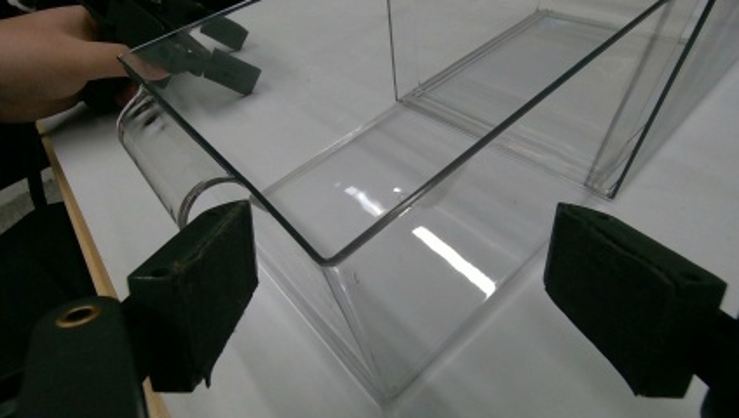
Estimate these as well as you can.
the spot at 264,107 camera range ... 29.9 cm
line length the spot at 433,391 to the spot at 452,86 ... 21.9 cm
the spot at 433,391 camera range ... 15.0 cm
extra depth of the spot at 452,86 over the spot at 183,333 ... 22.2 cm
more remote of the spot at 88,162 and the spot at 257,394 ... the spot at 88,162
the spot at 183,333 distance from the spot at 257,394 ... 11.1 cm
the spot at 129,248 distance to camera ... 22.4 cm
